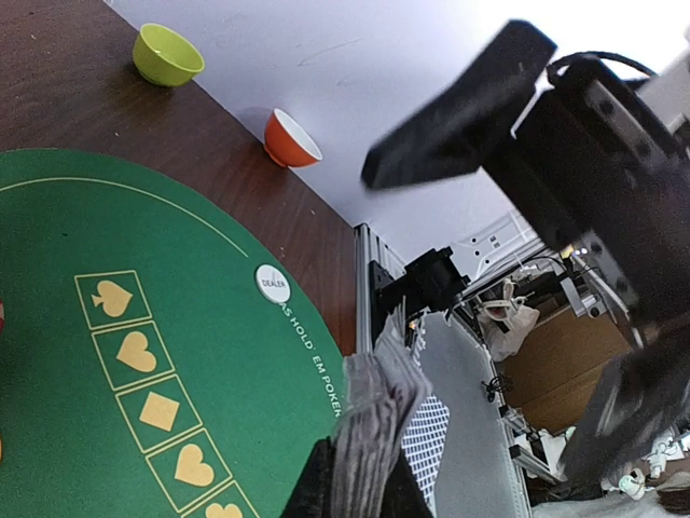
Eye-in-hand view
Along the camera's viewing axis, the spot at pixel <141, 380> is 21.5cm out.
Along the camera's viewing axis, the spot at pixel <506, 140> is 13.6cm out.
Along the camera's viewing axis, the spot at pixel <128, 216> is 27.7cm out.
Along the camera's viewing axis, the spot at pixel <450, 205> is 70.6cm out.
Along the camera's viewing axis, the spot at pixel <428, 90> is 57.0cm out.
